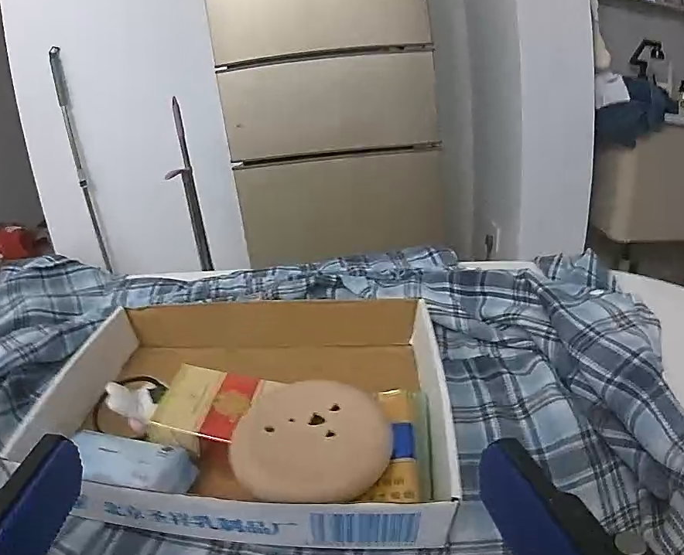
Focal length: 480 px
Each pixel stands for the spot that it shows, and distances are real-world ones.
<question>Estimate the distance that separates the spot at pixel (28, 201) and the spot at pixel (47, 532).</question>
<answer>around 3754 mm</answer>
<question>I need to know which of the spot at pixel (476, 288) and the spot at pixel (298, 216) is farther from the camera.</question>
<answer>the spot at pixel (298, 216)</answer>
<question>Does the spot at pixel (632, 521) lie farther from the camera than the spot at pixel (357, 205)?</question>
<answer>no</answer>
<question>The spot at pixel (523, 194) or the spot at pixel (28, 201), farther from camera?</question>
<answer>the spot at pixel (28, 201)</answer>
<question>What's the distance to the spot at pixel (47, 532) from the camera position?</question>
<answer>around 77 mm</answer>
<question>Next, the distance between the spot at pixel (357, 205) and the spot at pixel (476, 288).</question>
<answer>around 816 mm</answer>
